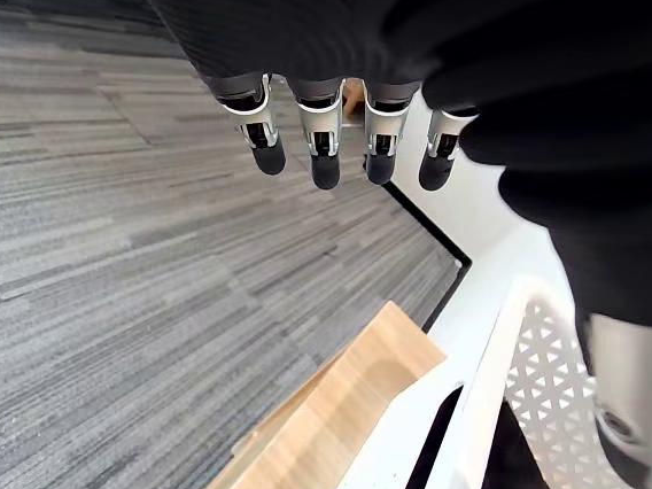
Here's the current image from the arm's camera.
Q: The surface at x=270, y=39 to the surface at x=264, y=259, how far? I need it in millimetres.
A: About 815 mm
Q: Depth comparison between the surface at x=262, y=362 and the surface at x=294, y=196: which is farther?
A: The surface at x=294, y=196
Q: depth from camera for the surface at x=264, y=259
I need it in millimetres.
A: About 866 mm
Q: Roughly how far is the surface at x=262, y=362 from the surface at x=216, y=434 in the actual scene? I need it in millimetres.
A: About 154 mm
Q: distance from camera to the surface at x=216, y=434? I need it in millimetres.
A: About 558 mm
